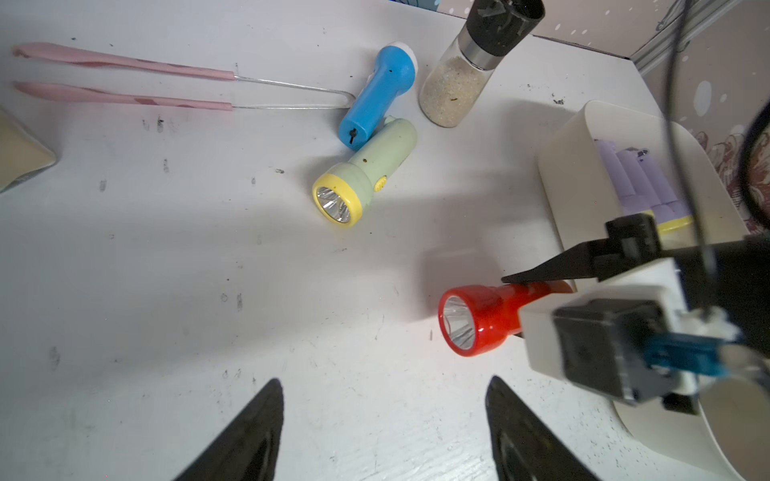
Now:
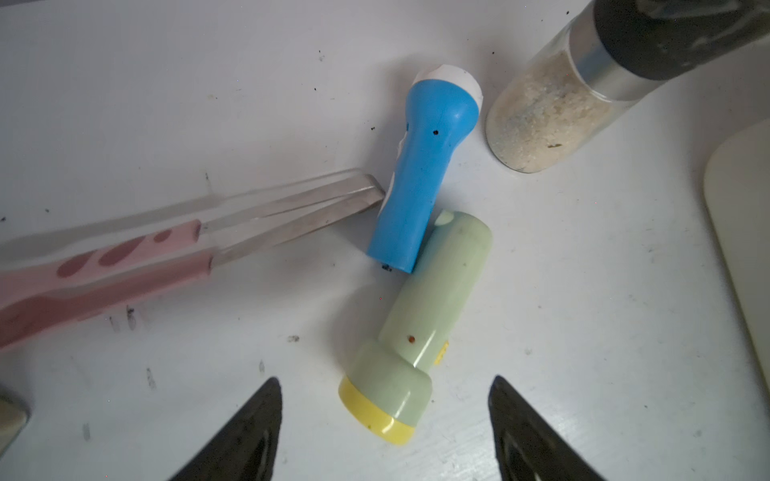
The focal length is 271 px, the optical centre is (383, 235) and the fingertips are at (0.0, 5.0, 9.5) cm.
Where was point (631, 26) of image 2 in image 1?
[479, 26]
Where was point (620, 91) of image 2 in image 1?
[482, 64]
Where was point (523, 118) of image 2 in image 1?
[438, 81]
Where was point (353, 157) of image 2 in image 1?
[337, 86]
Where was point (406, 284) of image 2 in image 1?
[364, 145]
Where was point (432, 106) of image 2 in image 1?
[390, 58]
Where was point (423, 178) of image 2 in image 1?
[381, 91]
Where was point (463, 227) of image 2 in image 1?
[401, 122]
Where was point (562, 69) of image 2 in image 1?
[458, 63]
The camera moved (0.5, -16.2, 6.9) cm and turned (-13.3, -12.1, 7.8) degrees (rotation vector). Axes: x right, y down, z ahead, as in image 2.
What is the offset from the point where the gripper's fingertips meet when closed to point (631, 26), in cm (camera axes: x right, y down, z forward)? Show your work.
Match in image 1: (479, 26)
Lens distortion: small, but non-square pixels can throw off triangulation
Depth by eye ≈ 10.2 cm
Right of the camera ≈ 9.4 cm
Down from the camera ≈ -7.4 cm
From the fingertips = (right, down, depth) − fingertips = (9.4, -7.4, 10.2) − (0.0, 5.0, 9.5) = (9.4, -12.4, 0.7) cm
Between the fingers? no
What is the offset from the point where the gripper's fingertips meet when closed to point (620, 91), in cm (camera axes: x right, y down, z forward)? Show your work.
Match in image 1: (482, 64)
Lens distortion: small, but non-square pixels can throw off triangulation
Depth by eye ≈ 12.3 cm
Right of the camera ≈ 10.8 cm
Down from the camera ≈ -6.1 cm
From the fingertips = (right, down, depth) − fingertips = (10.8, -6.1, 12.3) − (0.0, 5.0, 9.5) = (10.8, -11.1, 2.8) cm
Between the fingers? no
